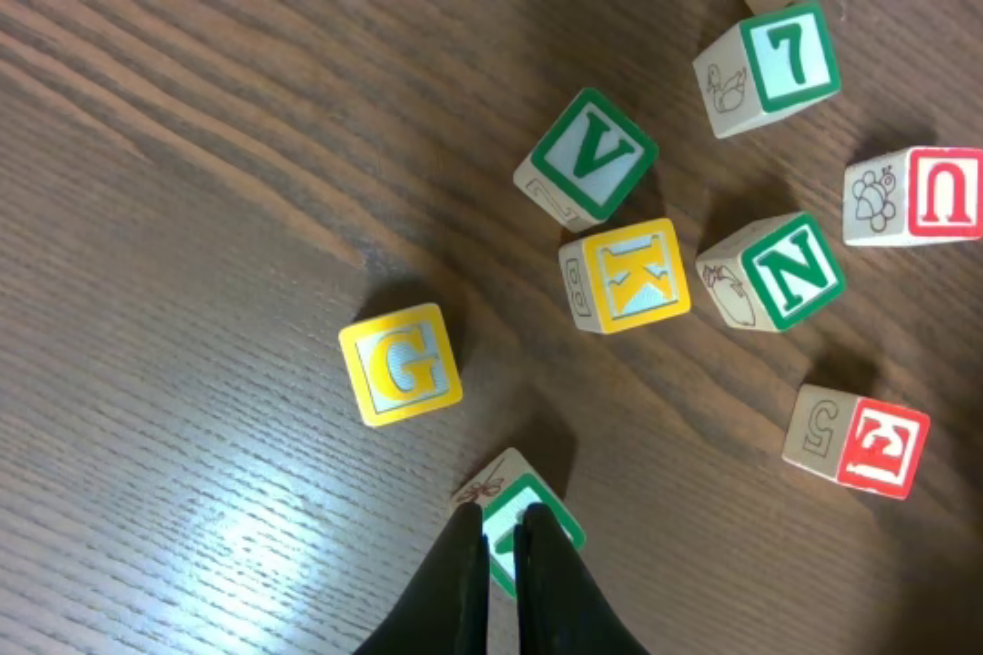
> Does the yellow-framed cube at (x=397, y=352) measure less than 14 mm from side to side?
no
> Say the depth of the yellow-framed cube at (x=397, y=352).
Roughly 171 mm.
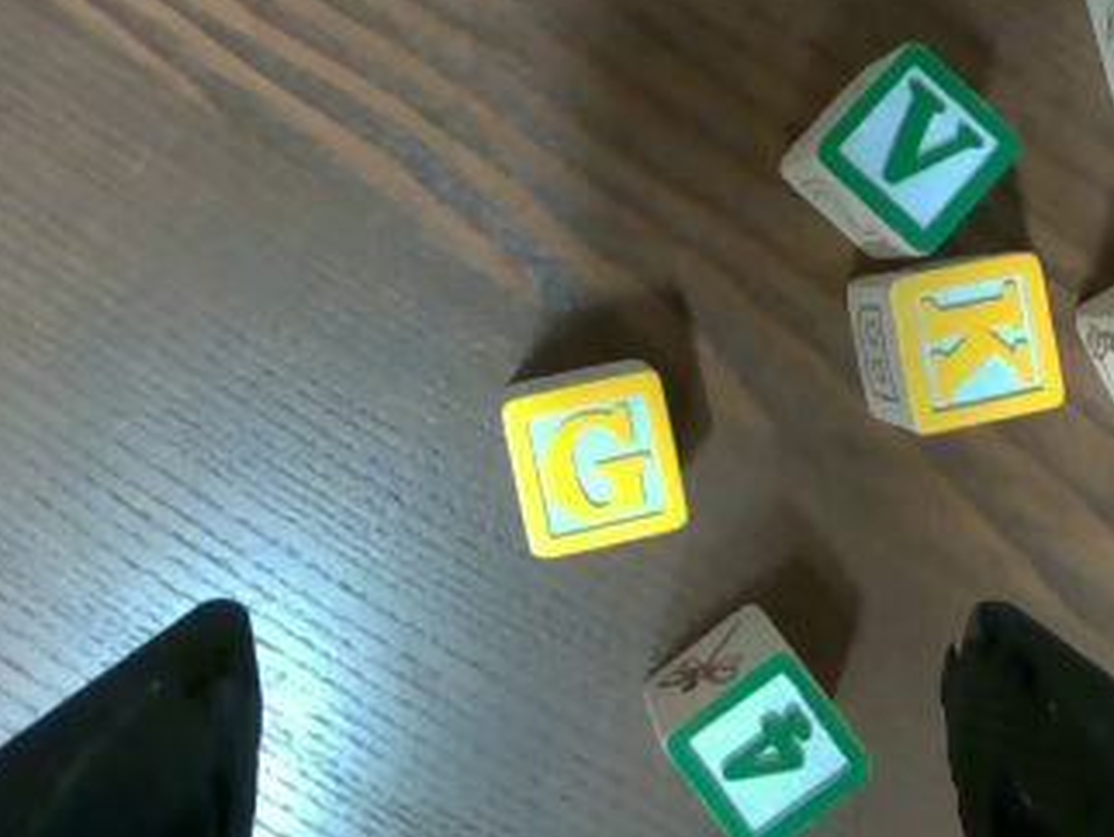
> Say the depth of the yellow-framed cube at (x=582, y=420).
Roughly 208 mm.
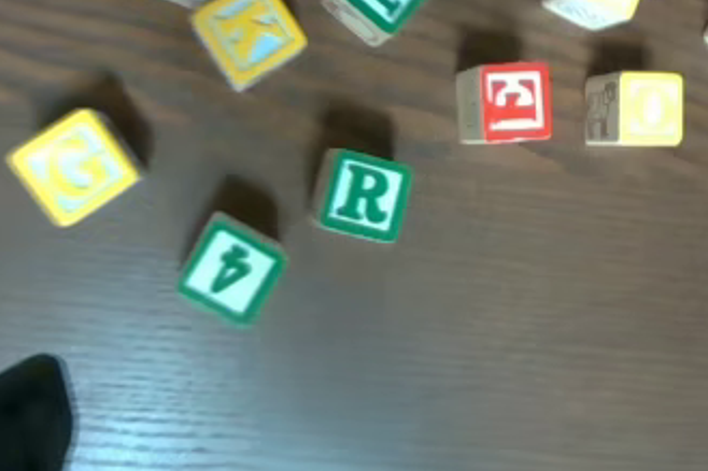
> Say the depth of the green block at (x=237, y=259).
Roughly 247 mm.
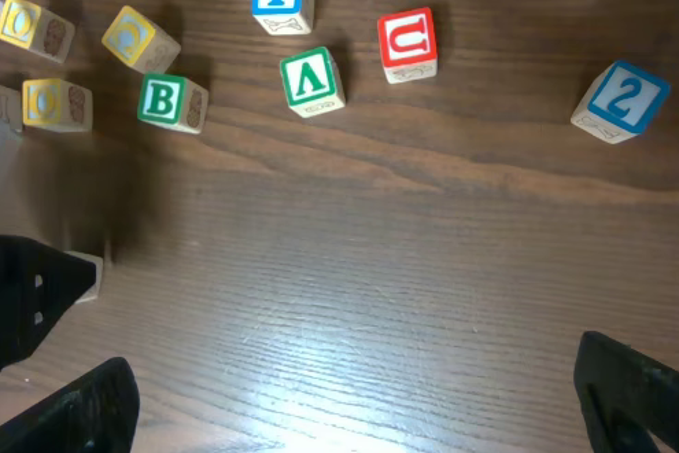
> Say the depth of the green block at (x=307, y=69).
Roughly 257 mm.
